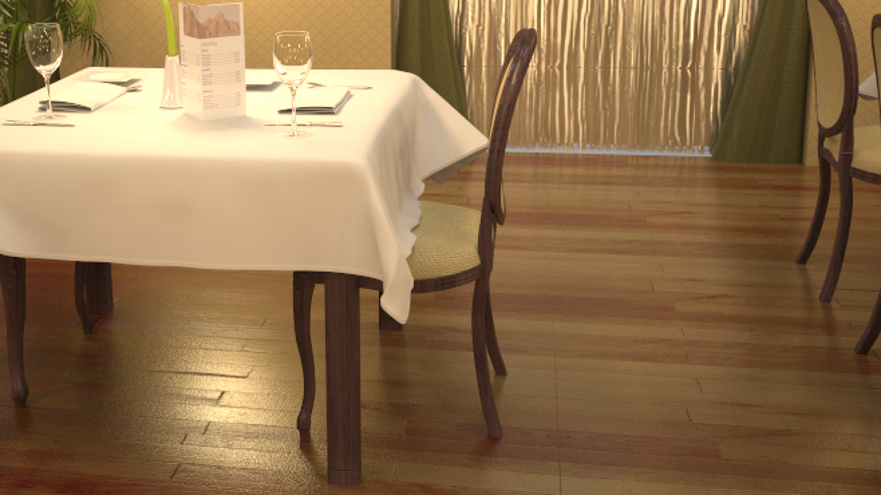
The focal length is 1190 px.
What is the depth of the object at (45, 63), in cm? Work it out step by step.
Edge pixels: (47, 21), (47, 119)
Real size ~ 23.6 cm
Apparent size = 119 - 21 = 98 px
Distance = focal length * real size / apparent size = 1190 * 23.6 / 98 = 286.6 cm
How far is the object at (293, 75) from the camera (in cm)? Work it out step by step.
Edge pixels: (292, 30), (292, 137)
Real size ~ 23.7 cm
Apparent size = 137 - 30 = 107 px
Distance = focal length * real size / apparent size = 1190 * 23.7 / 107 = 263.6 cm
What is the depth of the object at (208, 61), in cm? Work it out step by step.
Edge pixels: (210, 4), (214, 119)
Real size ~ 27.4 cm
Apparent size = sqrt((214 - 210)**2 + (119 - 4)**2) = 115 px
Distance = focal length * real size / apparent size = 1190 * 27.4 / 115 = 283.5 cm
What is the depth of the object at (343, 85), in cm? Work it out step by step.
Edge pixels: (306, 85), (372, 87)
Real size ~ 17.6 cm
Apparent size = sqrt((372 - 306)**2 + (87 - 85)**2) = 66 px
Distance = focal length * real size / apparent size = 1190 * 17.6 / 66 = 317.3 cm
